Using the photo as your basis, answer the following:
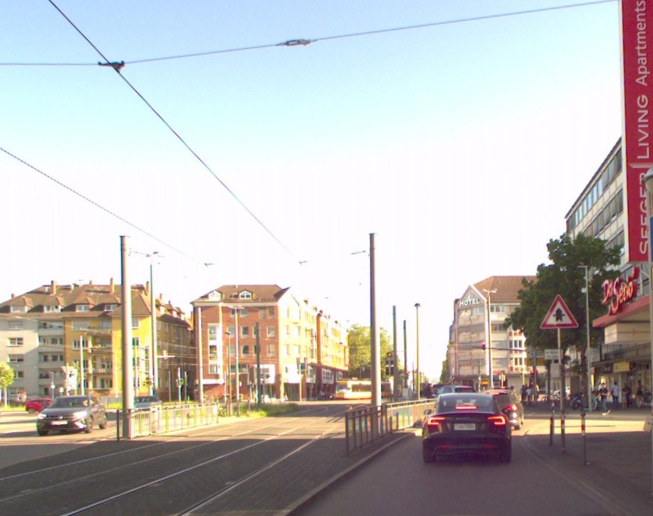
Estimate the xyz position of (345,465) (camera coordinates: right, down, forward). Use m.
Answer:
(0.33, 3.78, 10.54)

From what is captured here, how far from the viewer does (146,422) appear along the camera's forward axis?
19802 millimetres

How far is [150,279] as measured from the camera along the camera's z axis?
57.8 meters

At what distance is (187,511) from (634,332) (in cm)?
1357

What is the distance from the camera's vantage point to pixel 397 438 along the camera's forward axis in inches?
627

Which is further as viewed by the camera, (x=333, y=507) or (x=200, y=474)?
(x=200, y=474)

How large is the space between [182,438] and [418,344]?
8877 mm

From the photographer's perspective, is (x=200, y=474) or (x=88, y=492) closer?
(x=88, y=492)

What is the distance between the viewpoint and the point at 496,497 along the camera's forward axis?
7342 millimetres

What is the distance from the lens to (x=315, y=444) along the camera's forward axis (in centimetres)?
1528

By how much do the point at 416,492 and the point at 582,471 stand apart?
321cm

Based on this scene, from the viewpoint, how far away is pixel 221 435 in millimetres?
20082

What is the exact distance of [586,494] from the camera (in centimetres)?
719

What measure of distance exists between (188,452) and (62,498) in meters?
5.85

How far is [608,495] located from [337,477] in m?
4.27

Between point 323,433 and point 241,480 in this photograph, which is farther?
point 323,433

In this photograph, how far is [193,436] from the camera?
19750 millimetres

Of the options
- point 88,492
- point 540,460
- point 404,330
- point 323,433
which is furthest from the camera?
point 404,330

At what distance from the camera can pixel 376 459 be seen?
482 inches

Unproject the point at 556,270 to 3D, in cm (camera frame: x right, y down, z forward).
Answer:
(1440, 56, 3521)

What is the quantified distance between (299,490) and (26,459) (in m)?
9.98

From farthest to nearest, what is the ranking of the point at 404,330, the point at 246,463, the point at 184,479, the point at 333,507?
the point at 404,330 > the point at 246,463 > the point at 184,479 > the point at 333,507

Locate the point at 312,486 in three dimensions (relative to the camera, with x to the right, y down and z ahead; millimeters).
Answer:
(-217, 3290, 8344)
